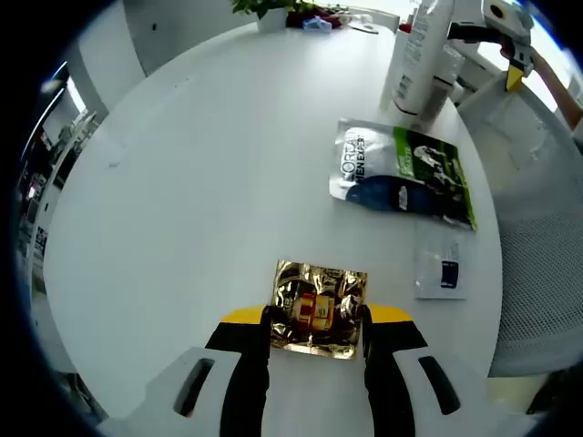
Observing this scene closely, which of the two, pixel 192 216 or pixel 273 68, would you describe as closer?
pixel 192 216

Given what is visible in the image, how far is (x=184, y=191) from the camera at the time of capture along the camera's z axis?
16.3cm

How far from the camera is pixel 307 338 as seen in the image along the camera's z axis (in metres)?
0.111

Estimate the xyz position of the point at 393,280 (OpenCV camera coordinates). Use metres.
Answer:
(0.062, 0.042, 0.131)

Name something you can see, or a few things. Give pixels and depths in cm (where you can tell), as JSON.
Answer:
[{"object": "white table", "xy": [182, 200], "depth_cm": 15.8}, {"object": "crinkled gold sachet", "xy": [317, 309], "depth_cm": 11.7}, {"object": "green-and-black pouch", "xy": [405, 173], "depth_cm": 16.5}, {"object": "small clear packet", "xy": [442, 271]}]

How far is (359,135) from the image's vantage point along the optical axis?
0.185 metres

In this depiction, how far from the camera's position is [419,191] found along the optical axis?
0.518ft

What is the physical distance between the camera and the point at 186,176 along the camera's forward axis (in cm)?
17.0

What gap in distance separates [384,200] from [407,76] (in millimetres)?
131

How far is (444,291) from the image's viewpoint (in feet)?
0.410

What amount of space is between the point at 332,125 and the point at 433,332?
0.739 ft

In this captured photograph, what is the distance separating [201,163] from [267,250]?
0.125m

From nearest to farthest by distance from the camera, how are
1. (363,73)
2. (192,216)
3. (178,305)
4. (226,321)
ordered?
1. (226,321)
2. (178,305)
3. (192,216)
4. (363,73)

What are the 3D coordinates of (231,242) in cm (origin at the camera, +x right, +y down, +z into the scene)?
(-6.2, 1.4, 14.3)

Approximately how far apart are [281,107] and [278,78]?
4.08 inches

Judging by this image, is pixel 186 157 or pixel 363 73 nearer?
pixel 186 157

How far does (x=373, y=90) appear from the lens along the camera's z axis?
23.5cm

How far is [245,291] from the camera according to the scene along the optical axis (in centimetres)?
12.8
